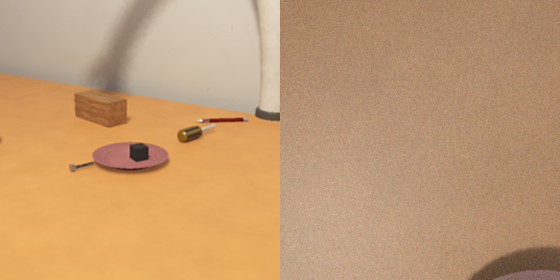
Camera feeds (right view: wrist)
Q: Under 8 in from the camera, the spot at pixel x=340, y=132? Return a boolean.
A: false
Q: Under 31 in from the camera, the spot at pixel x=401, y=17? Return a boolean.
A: true
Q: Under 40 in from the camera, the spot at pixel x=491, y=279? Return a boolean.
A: true
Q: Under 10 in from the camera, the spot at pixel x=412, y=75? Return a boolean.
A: false
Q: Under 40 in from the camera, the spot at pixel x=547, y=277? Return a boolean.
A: true
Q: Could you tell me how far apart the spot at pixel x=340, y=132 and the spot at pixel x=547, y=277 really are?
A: 167 mm
